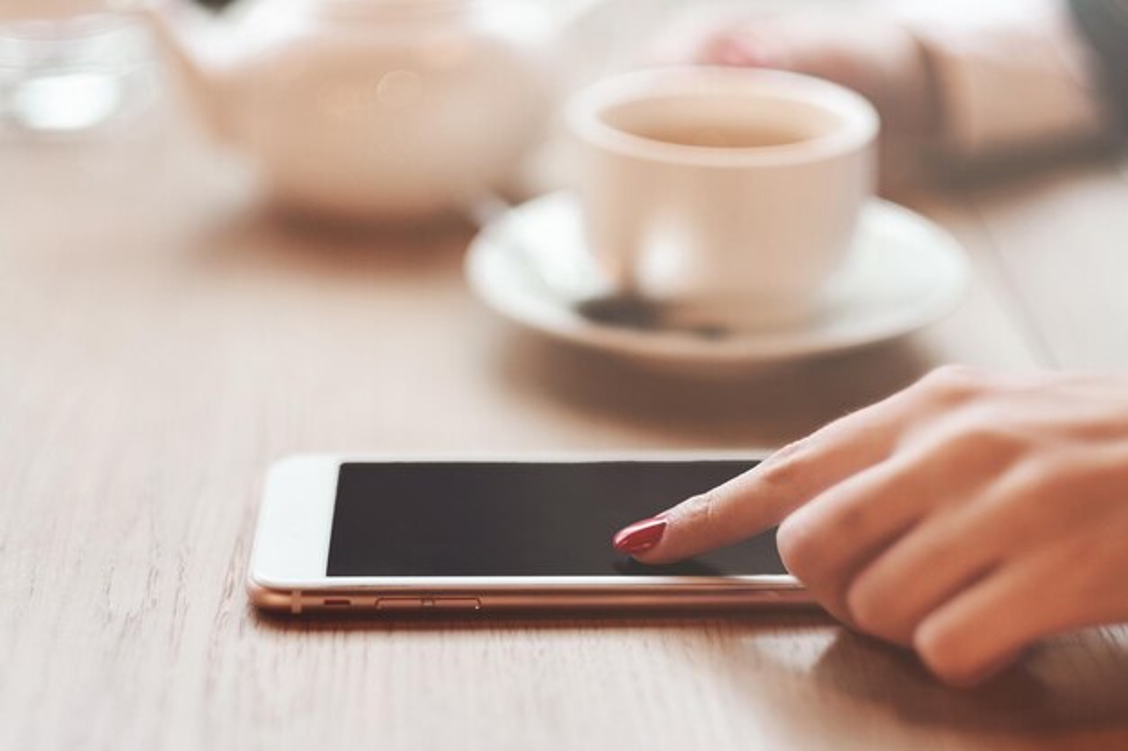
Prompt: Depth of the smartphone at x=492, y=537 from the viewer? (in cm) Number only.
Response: 50.9

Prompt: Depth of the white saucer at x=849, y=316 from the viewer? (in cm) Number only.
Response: 62.6

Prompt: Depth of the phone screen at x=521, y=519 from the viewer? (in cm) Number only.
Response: 51.8

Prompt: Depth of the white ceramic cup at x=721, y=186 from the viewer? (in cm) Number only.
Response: 59.0

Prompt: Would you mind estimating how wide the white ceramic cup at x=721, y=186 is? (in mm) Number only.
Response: 79

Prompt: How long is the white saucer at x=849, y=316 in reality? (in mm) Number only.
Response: 141

